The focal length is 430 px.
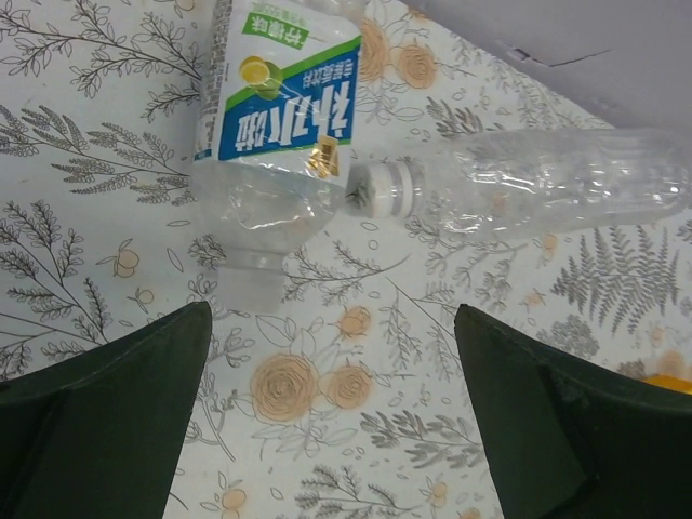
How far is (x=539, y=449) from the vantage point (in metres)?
0.090

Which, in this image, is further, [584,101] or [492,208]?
[584,101]

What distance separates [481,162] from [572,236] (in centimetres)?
14.2

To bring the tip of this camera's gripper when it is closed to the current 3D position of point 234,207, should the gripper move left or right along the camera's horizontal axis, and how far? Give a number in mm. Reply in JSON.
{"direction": "left", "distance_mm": 41}

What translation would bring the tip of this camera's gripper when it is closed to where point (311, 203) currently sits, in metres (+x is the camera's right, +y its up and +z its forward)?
(-0.010, 0.044, 0.034)

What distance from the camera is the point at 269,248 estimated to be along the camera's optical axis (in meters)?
0.186

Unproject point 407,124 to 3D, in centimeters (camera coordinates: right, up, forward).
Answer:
(4.3, 8.6, 26.2)

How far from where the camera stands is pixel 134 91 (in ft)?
0.671

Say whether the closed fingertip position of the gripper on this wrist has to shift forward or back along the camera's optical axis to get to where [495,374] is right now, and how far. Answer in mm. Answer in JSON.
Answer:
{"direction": "back", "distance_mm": 36}

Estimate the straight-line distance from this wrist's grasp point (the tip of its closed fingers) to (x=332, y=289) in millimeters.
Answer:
99

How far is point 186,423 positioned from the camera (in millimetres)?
129

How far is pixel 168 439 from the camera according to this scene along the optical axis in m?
0.114

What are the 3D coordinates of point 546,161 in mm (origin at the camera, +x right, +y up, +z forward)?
(119, 58, 239)

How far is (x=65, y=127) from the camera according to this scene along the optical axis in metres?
0.194

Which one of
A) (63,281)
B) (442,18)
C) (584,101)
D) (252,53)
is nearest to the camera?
(252,53)

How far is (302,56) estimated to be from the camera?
0.565ft

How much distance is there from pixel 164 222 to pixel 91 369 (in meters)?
0.137

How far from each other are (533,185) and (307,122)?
0.448ft

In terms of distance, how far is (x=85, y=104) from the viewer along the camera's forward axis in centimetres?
19.7

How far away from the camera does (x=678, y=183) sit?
0.257 metres

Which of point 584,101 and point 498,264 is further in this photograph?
point 584,101

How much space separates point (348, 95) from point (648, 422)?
161 mm

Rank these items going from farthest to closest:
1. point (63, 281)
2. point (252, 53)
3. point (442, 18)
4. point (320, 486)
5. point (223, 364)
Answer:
point (442, 18) → point (320, 486) → point (223, 364) → point (63, 281) → point (252, 53)

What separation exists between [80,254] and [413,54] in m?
0.220

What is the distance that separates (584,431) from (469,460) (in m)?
0.250

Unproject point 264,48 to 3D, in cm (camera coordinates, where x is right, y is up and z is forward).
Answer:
(-2.9, 8.5, 16.6)
